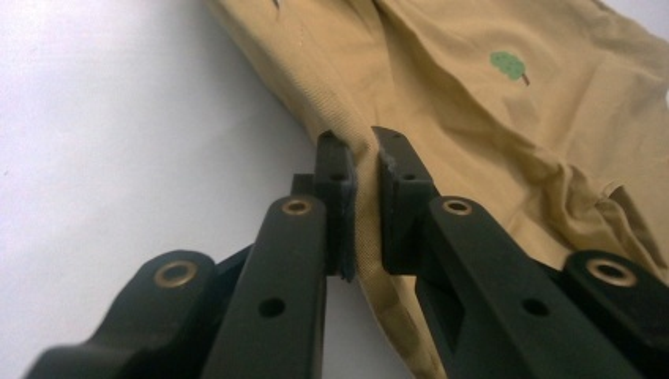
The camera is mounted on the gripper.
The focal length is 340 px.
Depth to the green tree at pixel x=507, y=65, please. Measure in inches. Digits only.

8.4

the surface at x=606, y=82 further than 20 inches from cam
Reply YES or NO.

NO

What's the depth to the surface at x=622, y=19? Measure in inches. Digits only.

10.0

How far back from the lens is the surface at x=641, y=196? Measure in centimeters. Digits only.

21.3

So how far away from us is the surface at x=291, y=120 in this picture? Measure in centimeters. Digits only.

16.3

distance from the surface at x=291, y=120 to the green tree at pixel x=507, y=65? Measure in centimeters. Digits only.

14.6

